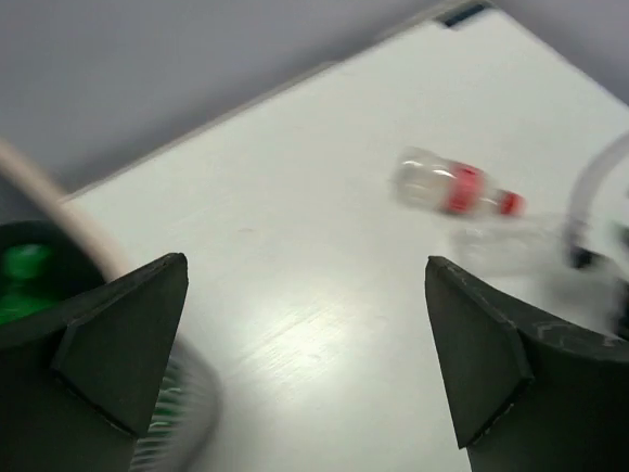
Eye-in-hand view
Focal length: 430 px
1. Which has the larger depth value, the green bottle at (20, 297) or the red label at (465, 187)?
Of the green bottle at (20, 297) and the red label at (465, 187), the more distant from the viewpoint is the red label.
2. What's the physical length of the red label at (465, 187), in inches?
The object referred to as the red label at (465, 187) is roughly 2.4 inches long.
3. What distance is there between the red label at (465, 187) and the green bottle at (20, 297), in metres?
The red label at (465, 187) and the green bottle at (20, 297) are 0.467 metres apart.
